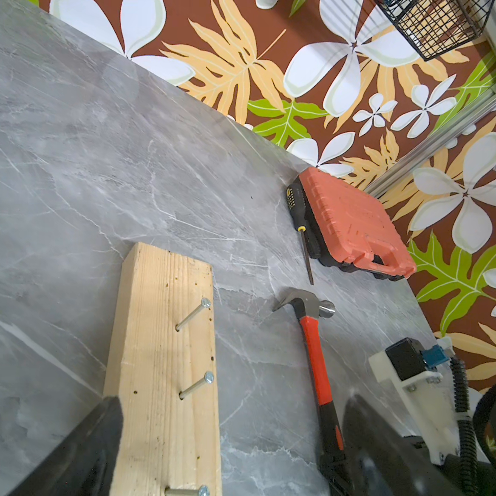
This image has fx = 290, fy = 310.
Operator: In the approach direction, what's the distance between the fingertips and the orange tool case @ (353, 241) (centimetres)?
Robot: 37.7 centimetres in the pointing direction.
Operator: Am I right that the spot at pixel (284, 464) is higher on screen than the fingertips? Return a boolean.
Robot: False.
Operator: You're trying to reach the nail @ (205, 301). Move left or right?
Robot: Left, I think.
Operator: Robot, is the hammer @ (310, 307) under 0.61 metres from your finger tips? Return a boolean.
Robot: True
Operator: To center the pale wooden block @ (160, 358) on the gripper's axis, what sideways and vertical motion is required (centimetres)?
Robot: To center the pale wooden block @ (160, 358) on the tool axis, the gripper moves 5.3 centimetres left and 7.8 centimetres down.
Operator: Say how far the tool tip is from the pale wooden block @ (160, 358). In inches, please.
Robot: The pale wooden block @ (160, 358) is 5.3 inches away.
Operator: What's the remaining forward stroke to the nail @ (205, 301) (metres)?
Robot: About 0.110 metres.
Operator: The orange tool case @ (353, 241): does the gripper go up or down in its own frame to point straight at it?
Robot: In the gripper frame, the vertical direction toward the orange tool case @ (353, 241) is down.
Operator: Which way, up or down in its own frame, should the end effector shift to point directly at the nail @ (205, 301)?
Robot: In the tool frame, the vertical direction toward the nail @ (205, 301) is down.
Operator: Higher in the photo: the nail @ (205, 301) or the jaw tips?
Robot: In the photo, the nail @ (205, 301) appears higher than the jaw tips.
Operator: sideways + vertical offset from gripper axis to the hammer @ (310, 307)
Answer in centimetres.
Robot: The sideways and vertical offset from the gripper's axis to the hammer @ (310, 307) is 11.1 centimetres right and 15.6 centimetres down.
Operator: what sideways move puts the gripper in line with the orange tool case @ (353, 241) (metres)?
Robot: 0.207 metres right, more or less.
